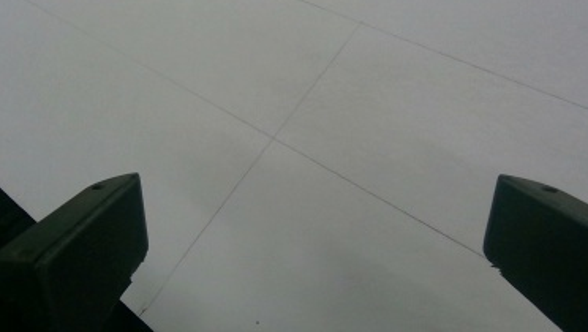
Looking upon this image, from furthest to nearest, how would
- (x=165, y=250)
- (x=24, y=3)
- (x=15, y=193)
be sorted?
1. (x=24, y=3)
2. (x=15, y=193)
3. (x=165, y=250)

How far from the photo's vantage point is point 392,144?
0.584 feet

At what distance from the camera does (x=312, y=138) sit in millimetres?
185

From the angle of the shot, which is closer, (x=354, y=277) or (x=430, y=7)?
(x=354, y=277)

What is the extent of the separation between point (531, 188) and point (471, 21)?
0.520ft

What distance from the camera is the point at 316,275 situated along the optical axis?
15.6cm

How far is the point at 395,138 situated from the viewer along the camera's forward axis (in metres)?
0.179

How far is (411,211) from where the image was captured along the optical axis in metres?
0.163

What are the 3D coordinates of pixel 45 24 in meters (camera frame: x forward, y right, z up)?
(0.247, -0.185, 0.105)

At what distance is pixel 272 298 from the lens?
0.508 ft

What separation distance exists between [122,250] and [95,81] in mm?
183

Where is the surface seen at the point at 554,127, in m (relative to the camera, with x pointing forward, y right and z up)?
(0.171, 0.127, 0.019)

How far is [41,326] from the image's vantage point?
0.182 feet

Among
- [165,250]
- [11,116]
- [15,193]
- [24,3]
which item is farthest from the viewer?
[24,3]

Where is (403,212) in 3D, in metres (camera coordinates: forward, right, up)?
(0.163, 0.052, -0.022)

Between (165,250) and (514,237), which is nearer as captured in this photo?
(514,237)

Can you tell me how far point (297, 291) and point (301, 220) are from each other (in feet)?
0.108

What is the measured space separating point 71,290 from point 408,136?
0.522 ft

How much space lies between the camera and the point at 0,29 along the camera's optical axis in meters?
0.251

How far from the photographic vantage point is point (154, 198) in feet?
0.595

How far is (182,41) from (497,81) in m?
0.189

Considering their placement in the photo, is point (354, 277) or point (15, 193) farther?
point (15, 193)

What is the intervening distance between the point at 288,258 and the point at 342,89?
9.8cm
